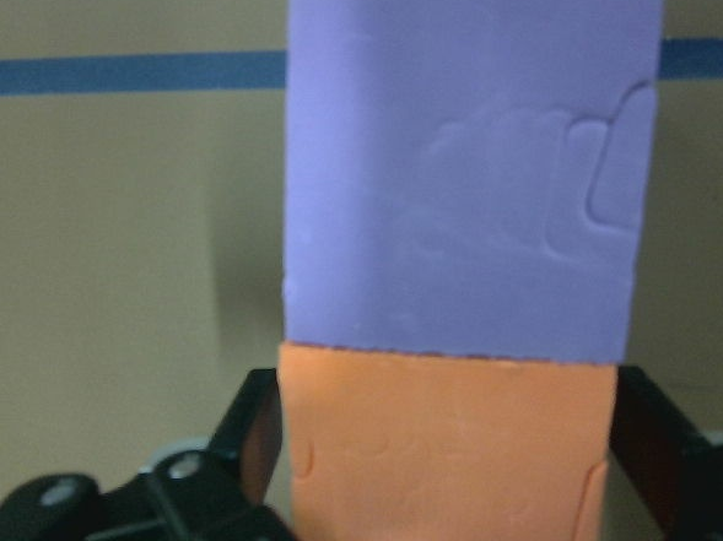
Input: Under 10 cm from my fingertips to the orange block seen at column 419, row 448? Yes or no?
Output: Yes
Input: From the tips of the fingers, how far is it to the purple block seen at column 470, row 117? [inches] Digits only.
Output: 3.6
